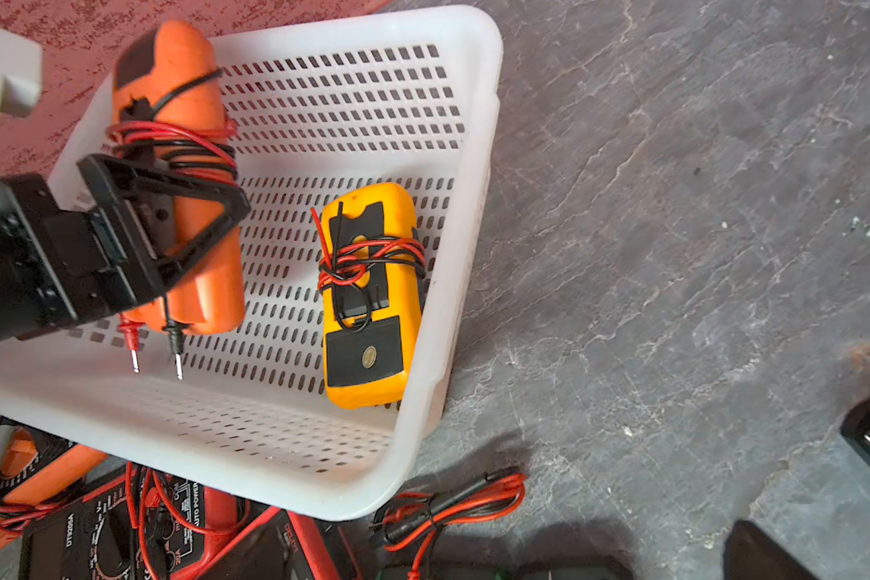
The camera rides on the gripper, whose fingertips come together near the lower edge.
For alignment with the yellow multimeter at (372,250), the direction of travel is left.
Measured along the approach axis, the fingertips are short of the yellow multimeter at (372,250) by 8.4in.
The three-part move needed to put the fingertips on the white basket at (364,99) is 3.8in to the left, 2.4in up and 11.0in forward.
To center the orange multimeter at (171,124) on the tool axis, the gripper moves 7.0in to the left and 2.2in up.
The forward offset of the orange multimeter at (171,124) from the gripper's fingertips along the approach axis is 7.5in.
